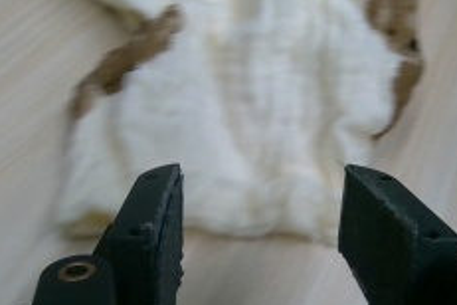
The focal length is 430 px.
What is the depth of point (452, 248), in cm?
7.1
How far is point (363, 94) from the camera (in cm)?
20.1
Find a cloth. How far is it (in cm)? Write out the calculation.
Position in the image: (252, 96)
Opposite edges: (74, 90), (412, 90)
Size in pixels = 412 − 74 = 338 px
True size ≈ 15.5 cm
Distance from the camera = focal length × true size / size in pixels = 430 × 15.5 / 338 = 19.7 cm
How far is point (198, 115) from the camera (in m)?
0.181
